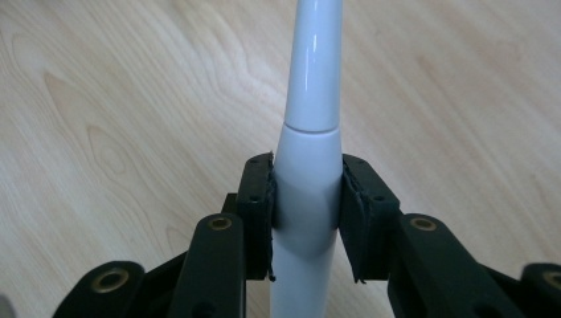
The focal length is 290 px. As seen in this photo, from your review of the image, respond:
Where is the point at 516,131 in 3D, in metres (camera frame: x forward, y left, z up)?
(0.208, -0.173, 0.020)

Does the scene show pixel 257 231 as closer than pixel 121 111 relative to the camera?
Yes

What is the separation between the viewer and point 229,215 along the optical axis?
0.075m

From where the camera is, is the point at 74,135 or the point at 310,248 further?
the point at 74,135

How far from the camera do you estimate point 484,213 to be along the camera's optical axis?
0.661ft

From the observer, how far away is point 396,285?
72mm

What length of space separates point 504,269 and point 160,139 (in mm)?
261

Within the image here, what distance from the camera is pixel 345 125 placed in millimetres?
211

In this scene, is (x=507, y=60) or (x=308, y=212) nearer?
(x=308, y=212)

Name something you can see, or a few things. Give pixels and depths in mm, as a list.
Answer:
- white plastic electric toothbrush (308, 164): 85 mm

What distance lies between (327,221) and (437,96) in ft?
0.559

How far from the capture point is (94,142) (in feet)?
0.703

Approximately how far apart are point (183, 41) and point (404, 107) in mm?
176

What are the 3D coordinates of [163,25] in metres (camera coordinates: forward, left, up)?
(0.224, 0.091, 0.105)

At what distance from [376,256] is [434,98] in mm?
177

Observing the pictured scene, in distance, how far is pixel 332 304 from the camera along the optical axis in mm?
197

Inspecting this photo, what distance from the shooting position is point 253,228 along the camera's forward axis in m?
0.077

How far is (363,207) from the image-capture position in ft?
0.254
